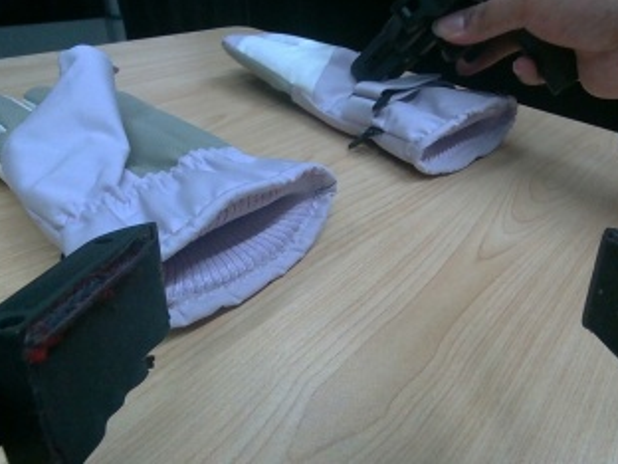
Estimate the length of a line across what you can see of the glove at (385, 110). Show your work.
Actual size: about 21.2 cm
Endpoints: (252, 71), (499, 144)
Apparent size = sqrt((499 - 252)^2 + (144 - 71)^2) = 258 px
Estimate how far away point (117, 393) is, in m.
0.071
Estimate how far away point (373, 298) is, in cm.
18.4
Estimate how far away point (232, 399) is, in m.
0.140
